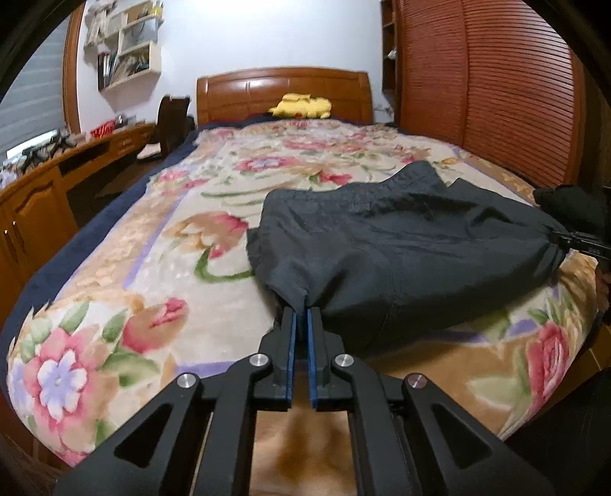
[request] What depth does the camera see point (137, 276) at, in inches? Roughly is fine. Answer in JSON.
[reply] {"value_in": 11}
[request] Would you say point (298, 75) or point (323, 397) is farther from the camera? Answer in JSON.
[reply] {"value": "point (298, 75)"}
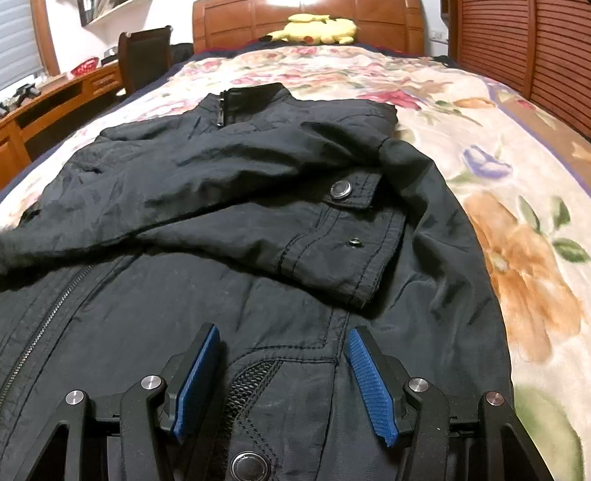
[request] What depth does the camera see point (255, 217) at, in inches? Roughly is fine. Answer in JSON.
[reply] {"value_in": 6}
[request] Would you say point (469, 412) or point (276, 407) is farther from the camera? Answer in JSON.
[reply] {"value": "point (276, 407)"}
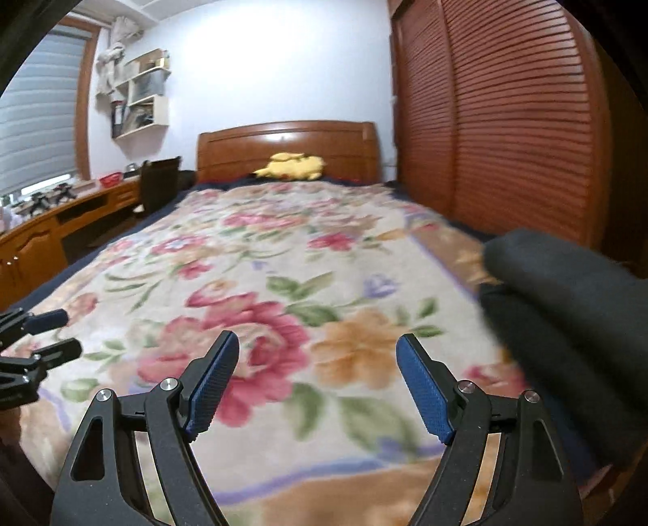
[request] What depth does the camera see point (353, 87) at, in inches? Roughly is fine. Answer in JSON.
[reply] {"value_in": 63}
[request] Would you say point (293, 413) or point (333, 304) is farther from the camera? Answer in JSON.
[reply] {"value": "point (333, 304)"}
